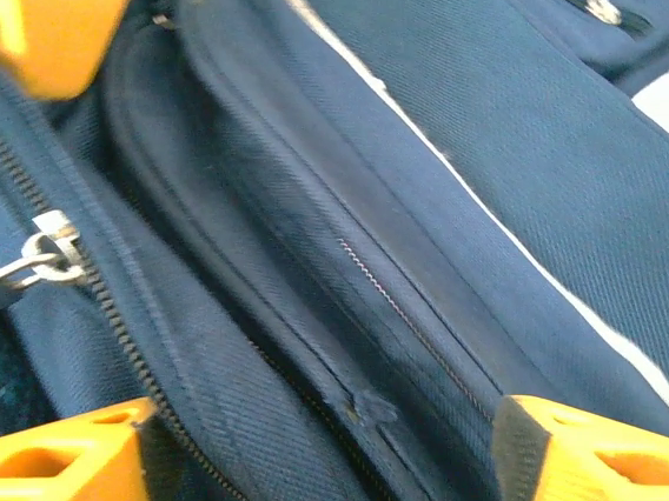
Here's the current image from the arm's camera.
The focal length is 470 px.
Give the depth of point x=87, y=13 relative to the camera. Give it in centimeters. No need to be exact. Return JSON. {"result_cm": 10}
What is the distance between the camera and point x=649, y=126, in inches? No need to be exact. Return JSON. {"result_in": 7}
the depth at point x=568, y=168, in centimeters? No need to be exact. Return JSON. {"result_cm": 16}
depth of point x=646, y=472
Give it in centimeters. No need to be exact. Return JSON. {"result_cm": 7}
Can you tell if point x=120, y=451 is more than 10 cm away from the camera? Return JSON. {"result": false}
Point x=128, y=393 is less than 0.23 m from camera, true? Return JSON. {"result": true}
